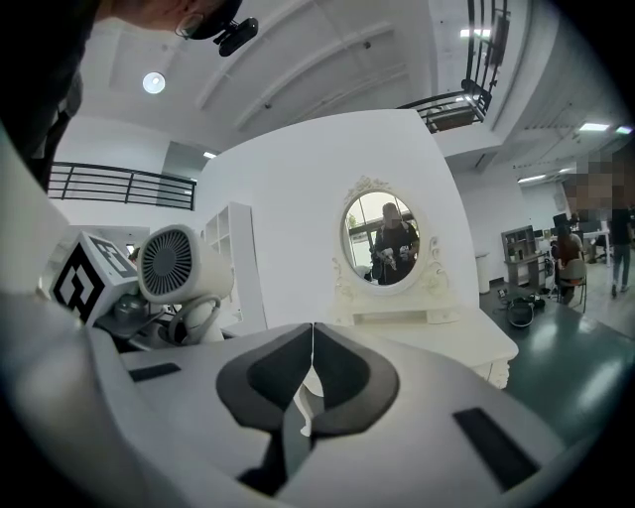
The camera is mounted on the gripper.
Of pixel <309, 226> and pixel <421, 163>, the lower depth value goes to pixel <421, 163>.
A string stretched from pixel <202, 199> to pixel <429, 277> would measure 349.5 cm.
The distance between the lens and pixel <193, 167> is 310.9 cm.
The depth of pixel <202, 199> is 241.4 cm.
